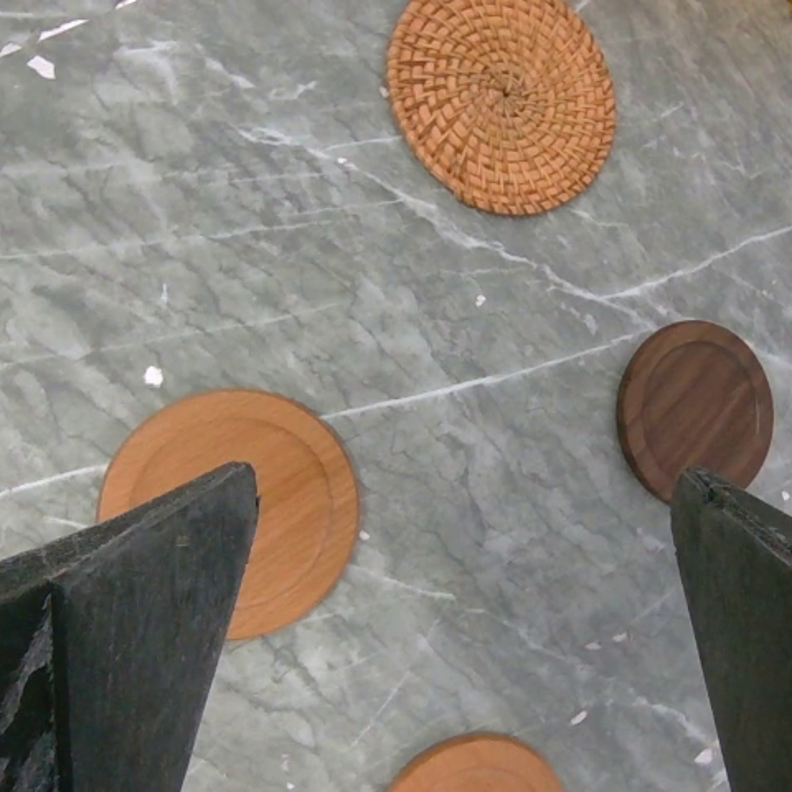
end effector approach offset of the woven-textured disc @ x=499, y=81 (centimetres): 21.8
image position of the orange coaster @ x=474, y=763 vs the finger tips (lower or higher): lower
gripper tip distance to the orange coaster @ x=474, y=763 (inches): 7.6
